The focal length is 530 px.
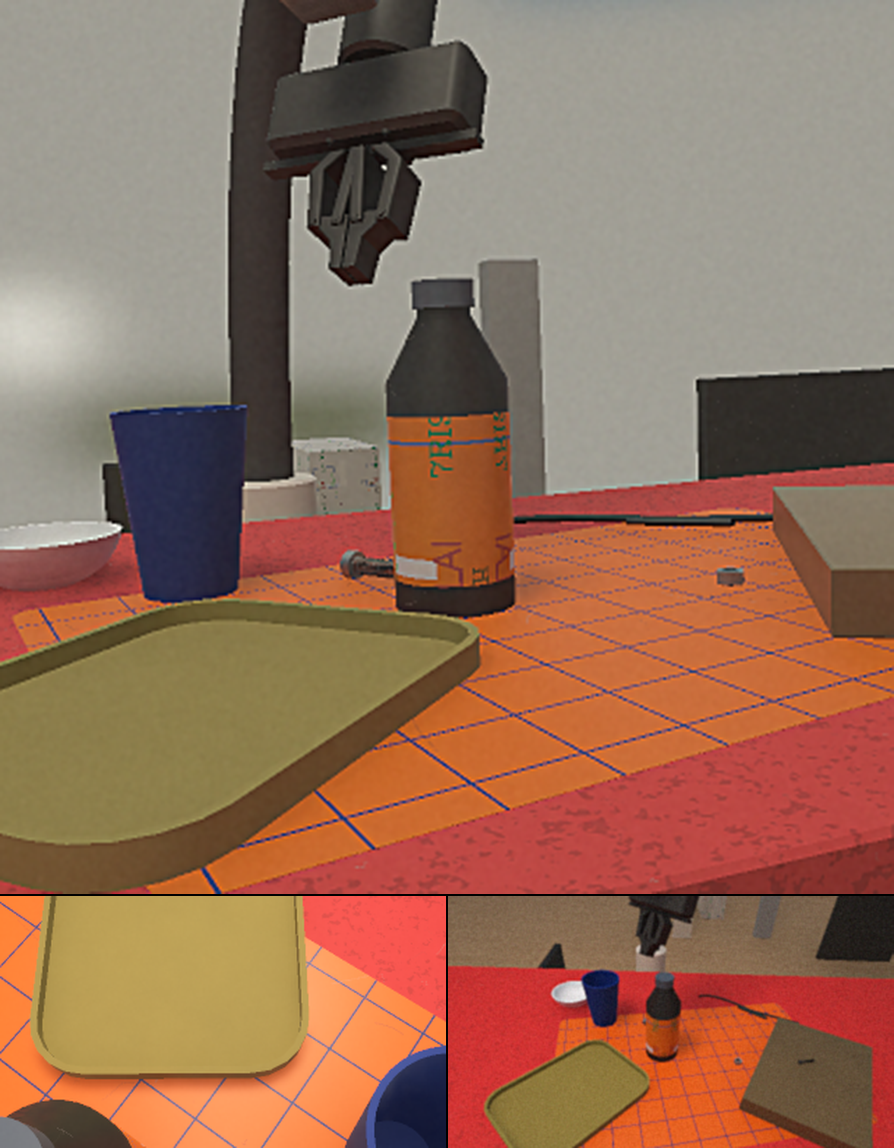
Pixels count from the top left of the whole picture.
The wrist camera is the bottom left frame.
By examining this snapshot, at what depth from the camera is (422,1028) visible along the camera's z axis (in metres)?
0.316

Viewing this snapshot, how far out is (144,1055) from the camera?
0.310 m

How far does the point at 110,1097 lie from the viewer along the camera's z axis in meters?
0.305

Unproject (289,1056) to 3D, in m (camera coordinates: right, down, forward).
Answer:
(0.037, 0.020, 0.298)

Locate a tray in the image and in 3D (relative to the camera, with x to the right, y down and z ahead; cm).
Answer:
(173, 928), at (-3.2, -5.9, 33.8)

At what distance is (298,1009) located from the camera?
1.043ft

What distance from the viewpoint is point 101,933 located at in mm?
338

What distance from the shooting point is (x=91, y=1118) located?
0.185 meters

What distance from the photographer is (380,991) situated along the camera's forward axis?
1.063 ft

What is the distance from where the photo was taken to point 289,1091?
30.4cm
